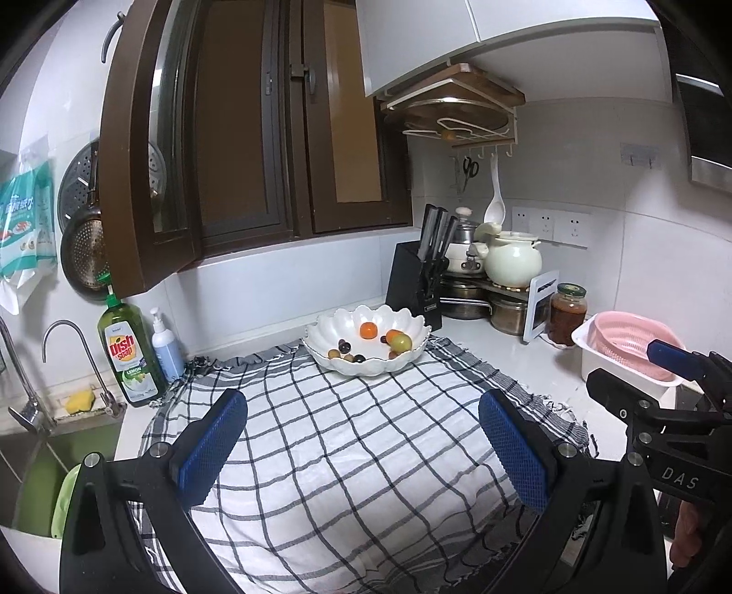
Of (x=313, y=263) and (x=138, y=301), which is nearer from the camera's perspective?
(x=138, y=301)

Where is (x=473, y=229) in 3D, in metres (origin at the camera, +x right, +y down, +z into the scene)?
(0.309, -0.227, 0.720)

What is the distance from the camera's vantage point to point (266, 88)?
0.615m

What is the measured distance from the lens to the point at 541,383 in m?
0.473

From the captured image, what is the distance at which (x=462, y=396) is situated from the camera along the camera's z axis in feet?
1.566

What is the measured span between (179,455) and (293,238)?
0.754m

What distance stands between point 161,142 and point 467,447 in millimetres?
807

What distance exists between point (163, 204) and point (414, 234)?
2.339ft

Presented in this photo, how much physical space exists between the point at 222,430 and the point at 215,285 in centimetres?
60.5

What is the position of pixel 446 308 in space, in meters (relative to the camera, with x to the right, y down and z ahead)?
(0.248, -0.006, 0.814)

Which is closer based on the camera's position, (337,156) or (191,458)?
(191,458)

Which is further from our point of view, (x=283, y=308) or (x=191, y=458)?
(x=283, y=308)

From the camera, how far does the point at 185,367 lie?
56.5 cm

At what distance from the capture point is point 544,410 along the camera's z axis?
0.392 m

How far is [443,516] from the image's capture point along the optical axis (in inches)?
10.33

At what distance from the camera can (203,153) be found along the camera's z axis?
604 millimetres

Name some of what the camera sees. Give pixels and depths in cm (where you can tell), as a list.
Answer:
- tap (87, 357)
- green soap bottle (128, 352): 42.4 cm
- checked cloth (348, 439): 40.5 cm

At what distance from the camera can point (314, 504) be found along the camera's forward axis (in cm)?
29.1
